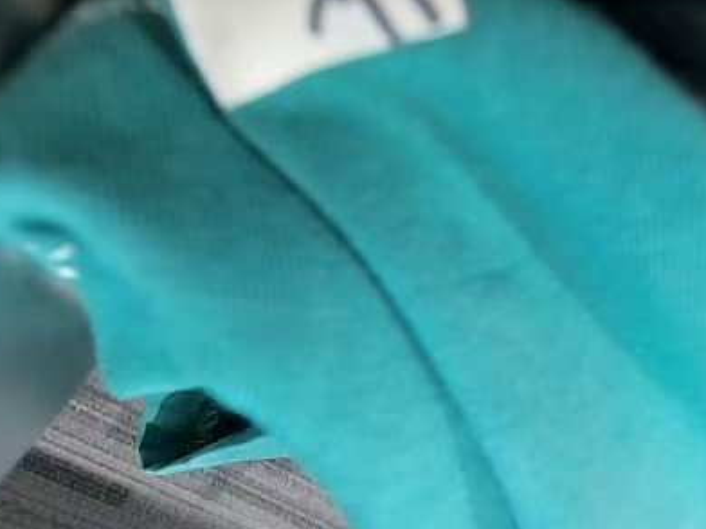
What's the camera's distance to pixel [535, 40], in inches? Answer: ~2.4 in.
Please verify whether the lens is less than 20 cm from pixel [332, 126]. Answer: Yes.
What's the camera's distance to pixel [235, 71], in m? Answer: ~0.067 m.
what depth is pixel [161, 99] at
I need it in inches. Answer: ~2.8 in.
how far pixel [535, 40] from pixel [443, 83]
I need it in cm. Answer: ~1.1 cm.
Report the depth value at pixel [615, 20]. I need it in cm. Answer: ~6.2 cm.
